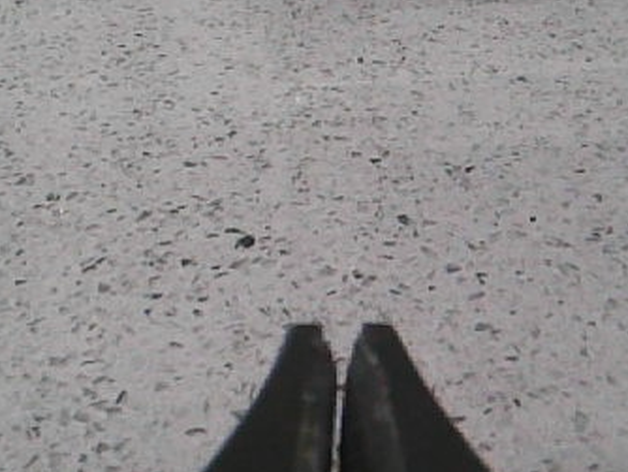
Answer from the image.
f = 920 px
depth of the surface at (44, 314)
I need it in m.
0.188 meters
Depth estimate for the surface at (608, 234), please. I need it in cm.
19.8 centimeters
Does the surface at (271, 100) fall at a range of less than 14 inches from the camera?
yes
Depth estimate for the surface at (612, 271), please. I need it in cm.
19.0 centimeters
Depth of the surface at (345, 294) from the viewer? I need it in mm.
190 millimeters
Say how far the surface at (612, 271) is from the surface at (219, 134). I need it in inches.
3.9 inches
